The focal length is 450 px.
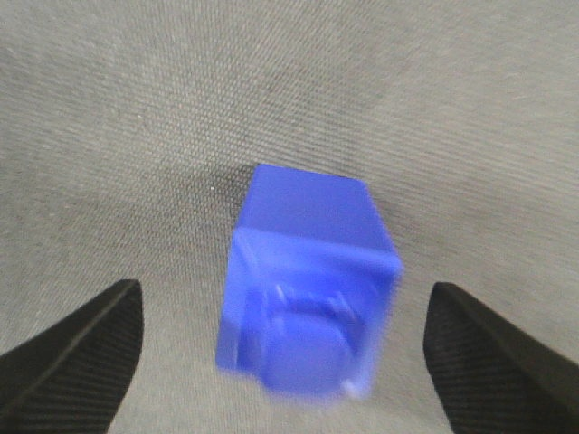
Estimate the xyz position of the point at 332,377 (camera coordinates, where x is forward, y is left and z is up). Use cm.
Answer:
(11.0, -1.0, -4.3)

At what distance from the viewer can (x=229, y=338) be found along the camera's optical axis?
0.405 ft

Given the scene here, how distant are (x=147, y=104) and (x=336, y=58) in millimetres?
76

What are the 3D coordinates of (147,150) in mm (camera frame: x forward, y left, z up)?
(183, 58, 21)

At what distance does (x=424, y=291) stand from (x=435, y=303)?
85 mm

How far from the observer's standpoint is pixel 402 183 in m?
0.183

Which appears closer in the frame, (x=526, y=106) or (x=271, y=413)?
(x=526, y=106)

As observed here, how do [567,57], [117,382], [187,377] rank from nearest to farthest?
[117,382] → [567,57] → [187,377]

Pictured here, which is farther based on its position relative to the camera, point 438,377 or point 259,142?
point 259,142

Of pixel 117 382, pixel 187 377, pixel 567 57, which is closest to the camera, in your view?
pixel 117 382

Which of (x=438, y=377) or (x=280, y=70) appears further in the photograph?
(x=280, y=70)

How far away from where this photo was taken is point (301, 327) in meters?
0.105

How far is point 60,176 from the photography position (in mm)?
188

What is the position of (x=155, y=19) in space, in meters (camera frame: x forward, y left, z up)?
(0.168, 0.050, 0.068)

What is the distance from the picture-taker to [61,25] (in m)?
0.170

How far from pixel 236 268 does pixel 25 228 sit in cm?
12.7

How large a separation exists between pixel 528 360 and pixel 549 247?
0.423 feet

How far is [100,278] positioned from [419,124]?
0.152 m

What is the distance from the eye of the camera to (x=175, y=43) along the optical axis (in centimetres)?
17.0

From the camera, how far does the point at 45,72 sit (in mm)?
175

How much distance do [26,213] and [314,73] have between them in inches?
5.33

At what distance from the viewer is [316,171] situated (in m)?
0.183

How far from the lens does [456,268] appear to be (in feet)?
0.635
